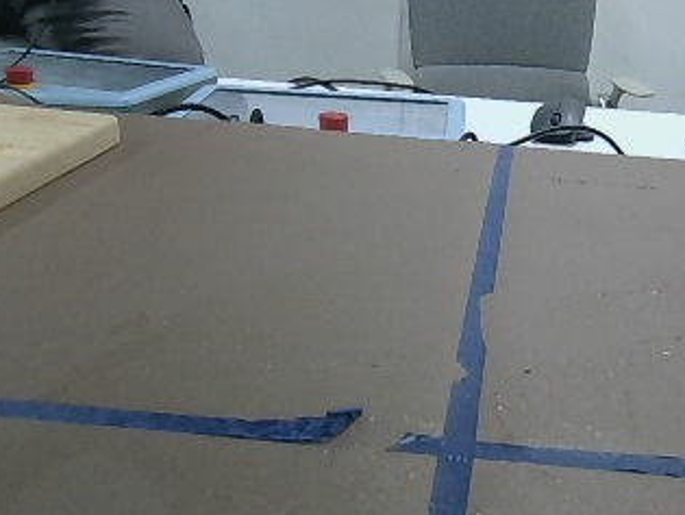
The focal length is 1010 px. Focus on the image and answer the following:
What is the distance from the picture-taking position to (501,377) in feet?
1.17

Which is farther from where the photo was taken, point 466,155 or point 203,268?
point 466,155

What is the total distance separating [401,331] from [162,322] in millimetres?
91

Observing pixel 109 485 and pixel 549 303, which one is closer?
pixel 109 485

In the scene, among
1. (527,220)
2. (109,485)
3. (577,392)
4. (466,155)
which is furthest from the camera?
(466,155)

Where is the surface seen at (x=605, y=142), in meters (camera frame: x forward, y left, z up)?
(1.158, -0.307, 0.136)

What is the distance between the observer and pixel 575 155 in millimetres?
657

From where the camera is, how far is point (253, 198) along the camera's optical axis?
0.55 m

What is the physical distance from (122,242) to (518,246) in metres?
0.18

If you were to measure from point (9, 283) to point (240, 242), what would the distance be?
0.341 feet

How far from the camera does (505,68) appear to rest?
231.6 centimetres

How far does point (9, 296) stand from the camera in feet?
1.36

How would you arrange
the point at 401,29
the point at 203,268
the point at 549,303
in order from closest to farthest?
the point at 549,303
the point at 203,268
the point at 401,29

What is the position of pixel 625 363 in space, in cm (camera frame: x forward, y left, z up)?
(36.7, -10.6, -4.0)

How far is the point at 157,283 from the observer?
1.414 ft

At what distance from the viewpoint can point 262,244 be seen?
18.93 inches

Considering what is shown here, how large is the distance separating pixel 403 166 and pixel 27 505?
15.00 inches

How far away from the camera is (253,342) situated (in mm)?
380

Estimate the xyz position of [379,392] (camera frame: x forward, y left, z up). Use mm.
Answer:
(342, -13, -46)

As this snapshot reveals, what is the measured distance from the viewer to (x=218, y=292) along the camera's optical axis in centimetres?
42.5

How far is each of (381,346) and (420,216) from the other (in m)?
0.16

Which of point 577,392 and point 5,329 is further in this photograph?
point 5,329

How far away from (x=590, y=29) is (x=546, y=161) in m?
1.81
